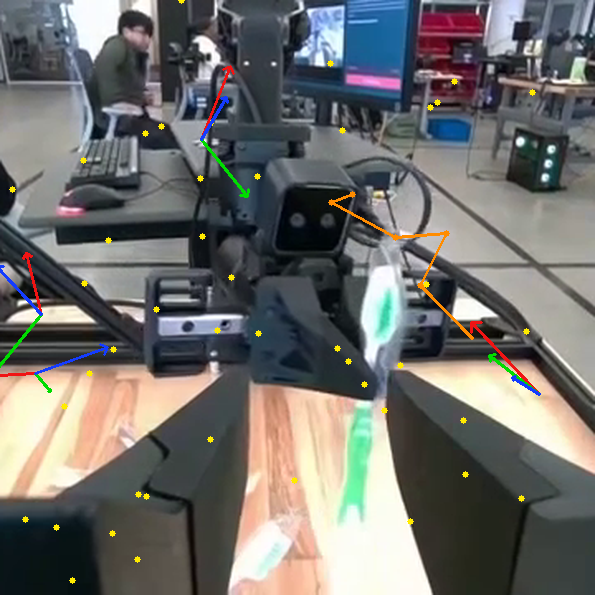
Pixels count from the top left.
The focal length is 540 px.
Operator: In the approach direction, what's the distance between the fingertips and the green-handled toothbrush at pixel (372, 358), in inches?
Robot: 4.3 in.
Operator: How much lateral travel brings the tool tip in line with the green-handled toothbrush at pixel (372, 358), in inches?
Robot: 1.3 in right.
